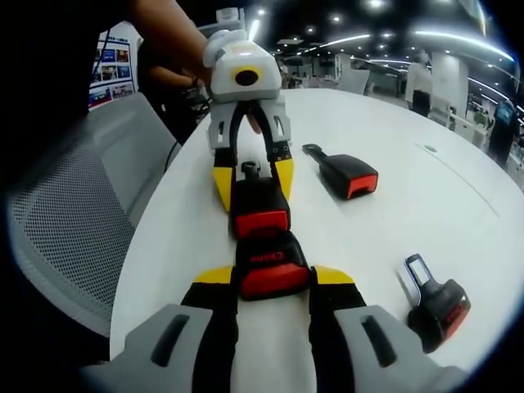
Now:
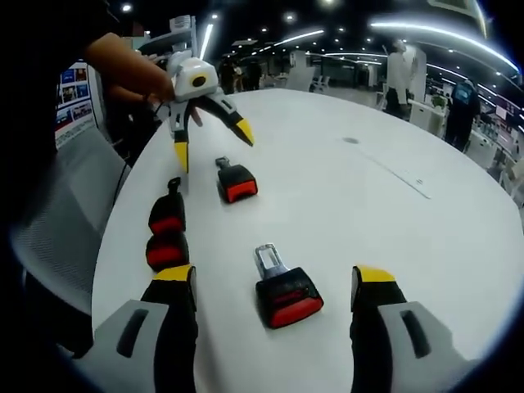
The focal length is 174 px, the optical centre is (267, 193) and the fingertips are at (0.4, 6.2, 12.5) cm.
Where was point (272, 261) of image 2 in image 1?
[425, 274]
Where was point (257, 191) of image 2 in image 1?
[374, 189]
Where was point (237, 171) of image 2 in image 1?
[349, 161]
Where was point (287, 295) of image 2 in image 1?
[454, 310]
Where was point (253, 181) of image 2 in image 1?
[375, 175]
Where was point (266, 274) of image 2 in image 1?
[423, 289]
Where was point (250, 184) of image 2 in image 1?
[371, 179]
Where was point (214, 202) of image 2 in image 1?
[323, 196]
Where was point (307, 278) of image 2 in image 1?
[461, 290]
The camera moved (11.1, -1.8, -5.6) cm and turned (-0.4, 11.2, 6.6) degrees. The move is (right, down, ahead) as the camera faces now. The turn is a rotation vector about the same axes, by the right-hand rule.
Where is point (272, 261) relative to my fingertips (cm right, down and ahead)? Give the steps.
Same point in image 1: (425, 274)
Lens distortion: too large to triangulate
Depth by eye ≈ 18.1 cm
Right of the camera ≈ 0.5 cm
Down from the camera ≈ 7.5 cm
Offset = (right, down, depth) - fingertips = (0.5, 7.5, 18.1) - (0.4, 6.2, 12.5) = (0.1, 1.3, 5.6) cm
Between the fingers? no
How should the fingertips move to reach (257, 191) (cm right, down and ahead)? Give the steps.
Same point in image 1: (374, 189)
Lens distortion: too large to triangulate
Depth by eye ≈ 27.0 cm
Right of the camera = (x - centre x) × depth / focal length = (257 - 267) × 27.0 / 174 = -1.6 cm
Down from the camera = (y - centre y) × depth / focal length = (191 - 193) × 27.0 / 174 = -0.3 cm
Offset = (right, down, depth) - fingertips = (-1.6, -0.3, 27.0) - (0.4, 6.2, 12.5) = (-2.0, -6.5, 14.5) cm
Between the fingers? no
